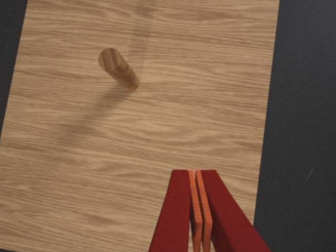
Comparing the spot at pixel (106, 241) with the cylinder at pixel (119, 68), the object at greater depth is the spot at pixel (106, 241).
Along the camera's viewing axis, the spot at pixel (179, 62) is 250 mm out.
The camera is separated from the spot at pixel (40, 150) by 258 mm.
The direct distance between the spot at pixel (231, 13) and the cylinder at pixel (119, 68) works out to 144 mm.
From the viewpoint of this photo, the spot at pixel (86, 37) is 265 mm away.
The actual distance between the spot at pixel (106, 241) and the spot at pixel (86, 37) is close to 225 mm.
